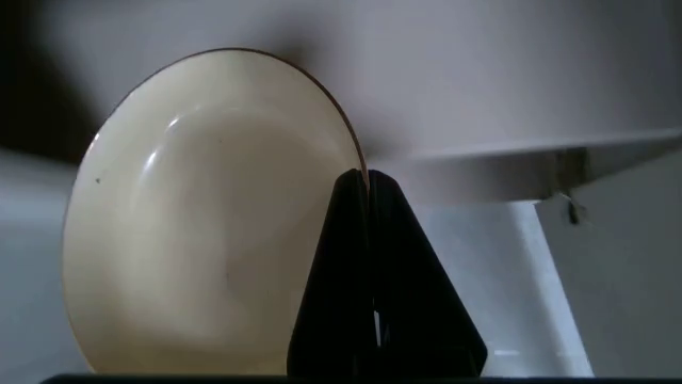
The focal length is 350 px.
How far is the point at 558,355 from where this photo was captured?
525mm

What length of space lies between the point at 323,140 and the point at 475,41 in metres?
0.165

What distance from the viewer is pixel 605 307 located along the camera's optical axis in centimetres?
34.4

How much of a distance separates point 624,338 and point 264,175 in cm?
36.1

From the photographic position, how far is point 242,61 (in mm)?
152

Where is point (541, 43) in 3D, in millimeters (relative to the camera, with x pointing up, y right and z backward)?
(101, 136, -238)

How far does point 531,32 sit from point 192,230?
251mm

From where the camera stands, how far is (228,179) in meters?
0.166

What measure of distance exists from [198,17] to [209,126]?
19.7 cm

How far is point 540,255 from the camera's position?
21.01 inches

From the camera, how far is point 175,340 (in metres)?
0.161

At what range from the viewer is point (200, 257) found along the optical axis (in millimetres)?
166

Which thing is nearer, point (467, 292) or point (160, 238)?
point (160, 238)

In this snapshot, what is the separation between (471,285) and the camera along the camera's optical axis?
0.560 meters

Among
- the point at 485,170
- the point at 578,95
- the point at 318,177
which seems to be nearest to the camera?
the point at 318,177

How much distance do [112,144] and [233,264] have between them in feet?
0.266

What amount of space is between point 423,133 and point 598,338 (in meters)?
0.324

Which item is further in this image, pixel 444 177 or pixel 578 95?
pixel 444 177

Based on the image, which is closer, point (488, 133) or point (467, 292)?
point (488, 133)

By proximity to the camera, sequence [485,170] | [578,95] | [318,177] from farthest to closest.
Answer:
[485,170], [578,95], [318,177]

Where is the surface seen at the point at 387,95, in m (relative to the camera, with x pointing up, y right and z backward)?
(0.072, 0.034, -0.260)

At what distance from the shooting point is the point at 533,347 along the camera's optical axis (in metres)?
0.535

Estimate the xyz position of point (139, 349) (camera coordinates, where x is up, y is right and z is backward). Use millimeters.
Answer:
(-70, -90, -155)
